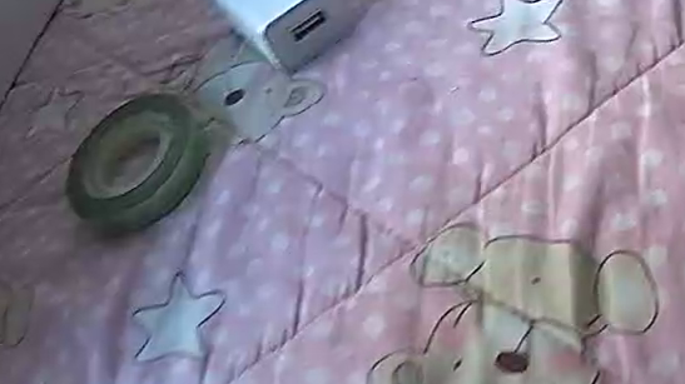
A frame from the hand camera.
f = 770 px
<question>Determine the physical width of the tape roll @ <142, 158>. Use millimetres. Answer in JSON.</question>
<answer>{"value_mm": 47}</answer>
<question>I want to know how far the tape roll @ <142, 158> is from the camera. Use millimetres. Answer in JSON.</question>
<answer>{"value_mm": 238}</answer>
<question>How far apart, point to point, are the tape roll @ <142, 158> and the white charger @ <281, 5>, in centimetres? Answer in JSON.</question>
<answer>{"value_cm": 6.6}</answer>
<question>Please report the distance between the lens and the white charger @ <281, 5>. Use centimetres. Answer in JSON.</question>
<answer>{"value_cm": 22.2}</answer>
